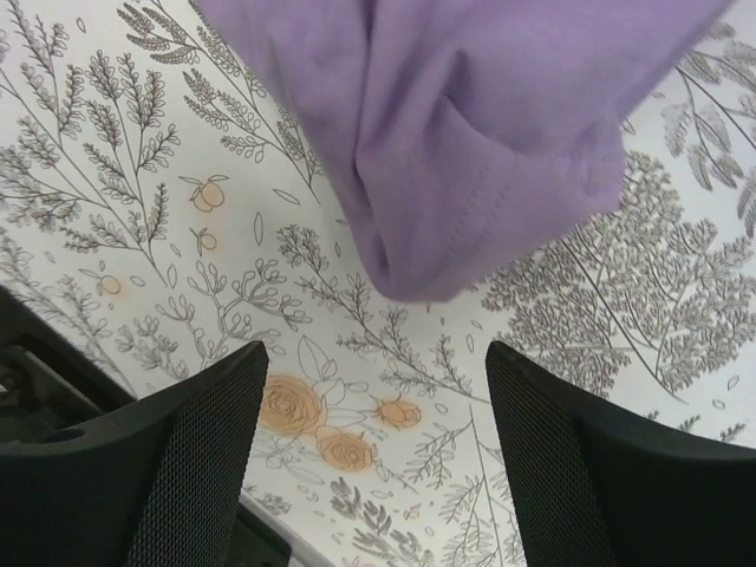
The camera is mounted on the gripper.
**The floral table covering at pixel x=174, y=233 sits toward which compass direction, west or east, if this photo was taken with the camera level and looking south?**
east

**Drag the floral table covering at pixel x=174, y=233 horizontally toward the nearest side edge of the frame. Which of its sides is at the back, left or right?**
right

